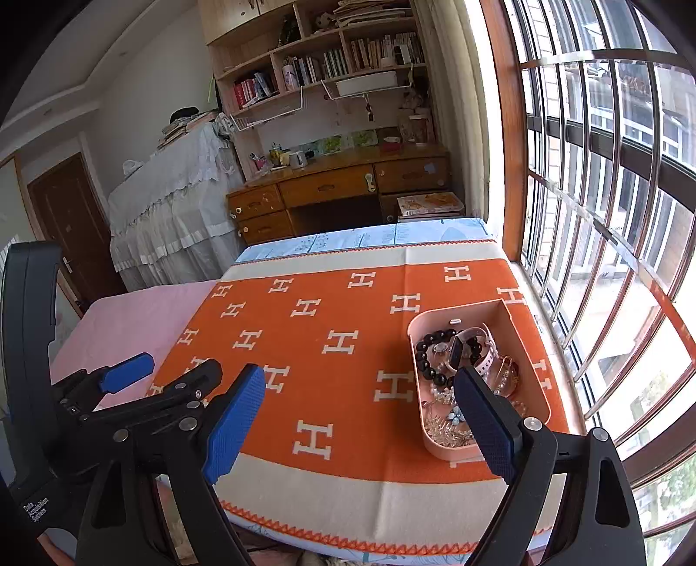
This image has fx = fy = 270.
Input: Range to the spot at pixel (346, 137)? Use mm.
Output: Roughly 1501 mm.
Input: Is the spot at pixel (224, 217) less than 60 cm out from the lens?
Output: No.
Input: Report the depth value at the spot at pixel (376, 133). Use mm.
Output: Roughly 1452 mm.
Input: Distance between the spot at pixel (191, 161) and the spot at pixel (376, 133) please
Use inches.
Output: Roughly 46.4 in.
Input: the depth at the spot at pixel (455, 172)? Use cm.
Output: Roughly 103.1 cm.
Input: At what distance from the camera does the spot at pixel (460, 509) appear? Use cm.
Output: Roughly 18.0 cm.
